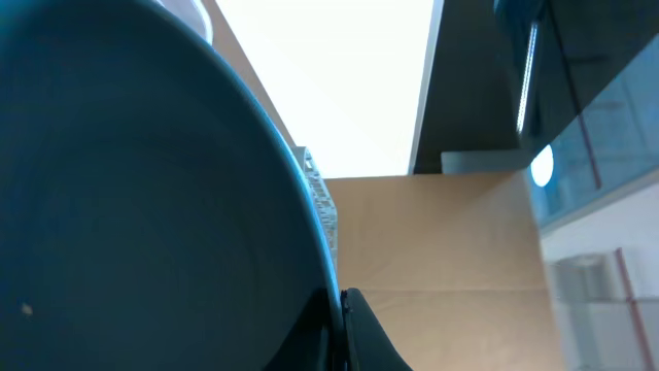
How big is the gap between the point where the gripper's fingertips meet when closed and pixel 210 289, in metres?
0.06

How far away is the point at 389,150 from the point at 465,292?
1.755ft

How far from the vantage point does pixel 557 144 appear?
249.7 centimetres

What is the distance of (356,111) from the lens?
0.85m

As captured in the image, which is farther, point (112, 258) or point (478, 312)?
point (478, 312)

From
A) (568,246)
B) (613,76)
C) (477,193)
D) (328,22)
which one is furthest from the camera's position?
(568,246)

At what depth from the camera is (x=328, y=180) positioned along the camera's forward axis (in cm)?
133.3

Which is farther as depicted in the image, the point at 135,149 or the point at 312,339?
the point at 135,149

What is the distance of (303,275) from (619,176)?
265.9 centimetres

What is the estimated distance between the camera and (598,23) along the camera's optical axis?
6.586 feet

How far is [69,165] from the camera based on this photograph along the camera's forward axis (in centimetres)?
13.6

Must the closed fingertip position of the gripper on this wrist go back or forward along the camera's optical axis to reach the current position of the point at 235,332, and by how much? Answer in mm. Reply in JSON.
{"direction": "forward", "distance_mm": 32}

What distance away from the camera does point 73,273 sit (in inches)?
5.58

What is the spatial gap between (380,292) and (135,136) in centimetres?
111.8

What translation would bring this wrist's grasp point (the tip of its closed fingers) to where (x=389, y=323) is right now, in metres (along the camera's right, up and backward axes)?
(0.191, -0.421, -1.015)

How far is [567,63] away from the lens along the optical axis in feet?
6.88

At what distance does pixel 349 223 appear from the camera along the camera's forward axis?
1.26 metres

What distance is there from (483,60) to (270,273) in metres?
1.71

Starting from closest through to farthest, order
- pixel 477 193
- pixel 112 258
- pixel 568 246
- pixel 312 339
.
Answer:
pixel 312 339
pixel 112 258
pixel 477 193
pixel 568 246

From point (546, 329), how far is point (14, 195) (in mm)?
1282

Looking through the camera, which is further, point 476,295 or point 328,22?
point 476,295

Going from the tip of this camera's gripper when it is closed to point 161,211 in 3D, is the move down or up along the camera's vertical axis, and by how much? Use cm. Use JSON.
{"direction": "up", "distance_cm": 2.4}

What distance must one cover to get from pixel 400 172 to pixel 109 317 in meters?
1.17

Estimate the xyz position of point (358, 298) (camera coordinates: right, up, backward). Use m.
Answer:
(0.007, -0.029, -0.086)

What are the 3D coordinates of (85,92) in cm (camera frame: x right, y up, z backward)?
(-9.3, 3.6, -12.5)

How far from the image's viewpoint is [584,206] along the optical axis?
2.30 metres

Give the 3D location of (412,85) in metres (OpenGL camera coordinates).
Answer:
(0.180, 0.229, -0.756)
